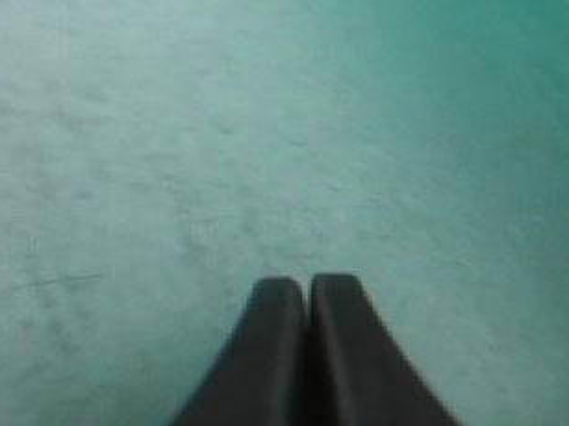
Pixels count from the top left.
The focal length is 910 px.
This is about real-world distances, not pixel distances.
Straight-line distance, the point at 269,336 to the point at 356,382: 0.5 inches.
The actual distance between the point at 347,404 and the point at 386,354 is close to 0.4 inches.
The point at 288,310 lies at roughly 4.2 inches from the camera.
The estimated distance from the point at 399,419 to the point at 288,310 is 1.0 inches.
The depth of the point at 399,419 is 3.3 inches.
The range from the camera to the point at 386,354 is 3.8 inches.
